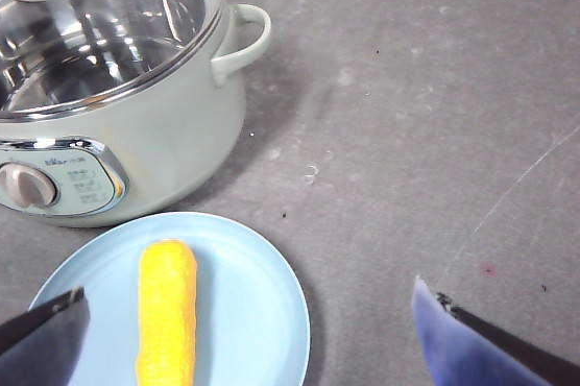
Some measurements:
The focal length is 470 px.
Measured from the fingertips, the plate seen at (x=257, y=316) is 21.0 cm away.
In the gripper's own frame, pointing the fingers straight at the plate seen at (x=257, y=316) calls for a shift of 0.2 cm right and 12.2 cm down.
